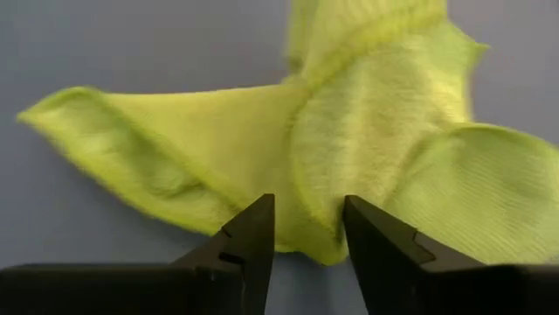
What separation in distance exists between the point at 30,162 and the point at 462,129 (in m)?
0.219

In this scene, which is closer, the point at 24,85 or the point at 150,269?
the point at 150,269

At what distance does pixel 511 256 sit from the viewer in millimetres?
109

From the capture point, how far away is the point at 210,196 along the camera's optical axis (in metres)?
0.129

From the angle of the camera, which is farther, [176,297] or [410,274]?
[410,274]

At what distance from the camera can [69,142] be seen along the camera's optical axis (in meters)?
0.129

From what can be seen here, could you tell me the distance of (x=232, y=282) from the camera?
0.049m

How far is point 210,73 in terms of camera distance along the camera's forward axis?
207mm

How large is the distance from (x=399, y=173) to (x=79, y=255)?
146mm

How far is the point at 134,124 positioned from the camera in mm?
131

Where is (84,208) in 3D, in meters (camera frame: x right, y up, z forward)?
(-0.096, -0.024, 0.138)

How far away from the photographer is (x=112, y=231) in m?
0.133

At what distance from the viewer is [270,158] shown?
0.133 meters

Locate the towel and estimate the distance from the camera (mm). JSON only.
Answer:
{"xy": [310, 229], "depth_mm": 115}

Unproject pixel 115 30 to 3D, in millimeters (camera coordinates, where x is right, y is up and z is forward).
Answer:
(-131, 104, 225)

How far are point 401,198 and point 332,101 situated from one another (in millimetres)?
52

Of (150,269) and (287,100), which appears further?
(287,100)
